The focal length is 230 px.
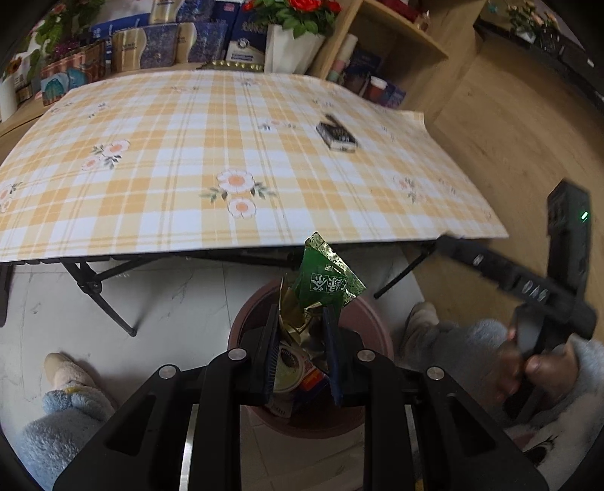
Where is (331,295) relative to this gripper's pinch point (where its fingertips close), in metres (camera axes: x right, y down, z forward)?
(0.019, -0.008, 0.010)

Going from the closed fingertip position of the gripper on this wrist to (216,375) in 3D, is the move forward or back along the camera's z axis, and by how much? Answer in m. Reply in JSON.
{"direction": "back", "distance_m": 0.067}

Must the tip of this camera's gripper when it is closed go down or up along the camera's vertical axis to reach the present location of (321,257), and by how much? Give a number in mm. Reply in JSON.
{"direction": "up", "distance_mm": 31}

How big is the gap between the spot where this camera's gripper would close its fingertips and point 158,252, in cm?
11.9

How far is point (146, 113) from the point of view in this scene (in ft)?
0.836

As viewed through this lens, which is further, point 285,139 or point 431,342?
point 431,342

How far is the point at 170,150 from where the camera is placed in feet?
0.733

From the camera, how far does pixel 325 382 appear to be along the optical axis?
0.371 meters

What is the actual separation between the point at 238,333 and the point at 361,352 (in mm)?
251

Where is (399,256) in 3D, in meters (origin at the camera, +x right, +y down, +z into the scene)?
(0.459, 0.024, 1.005)

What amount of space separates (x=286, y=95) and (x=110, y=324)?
75.4cm

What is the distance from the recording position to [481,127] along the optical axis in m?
0.564

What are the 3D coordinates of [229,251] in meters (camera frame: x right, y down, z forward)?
(-0.059, 0.000, 0.187)

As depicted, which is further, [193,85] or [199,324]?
[199,324]

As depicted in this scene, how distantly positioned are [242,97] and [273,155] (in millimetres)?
207

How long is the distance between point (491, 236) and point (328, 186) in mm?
441

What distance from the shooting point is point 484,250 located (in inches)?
5.38

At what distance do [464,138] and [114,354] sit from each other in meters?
1.354

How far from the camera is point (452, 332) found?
0.411 meters

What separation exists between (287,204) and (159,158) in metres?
0.157

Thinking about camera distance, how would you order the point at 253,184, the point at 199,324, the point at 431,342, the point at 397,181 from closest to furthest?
the point at 253,184
the point at 397,181
the point at 431,342
the point at 199,324

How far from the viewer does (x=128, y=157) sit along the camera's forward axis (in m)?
0.197

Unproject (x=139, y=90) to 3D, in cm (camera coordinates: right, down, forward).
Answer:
(-32.6, -32.6, 29.7)

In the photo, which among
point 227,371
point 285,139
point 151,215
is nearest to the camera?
point 227,371

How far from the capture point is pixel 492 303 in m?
0.603

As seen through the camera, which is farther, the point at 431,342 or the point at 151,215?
the point at 431,342

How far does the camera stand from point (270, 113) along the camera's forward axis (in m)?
0.345
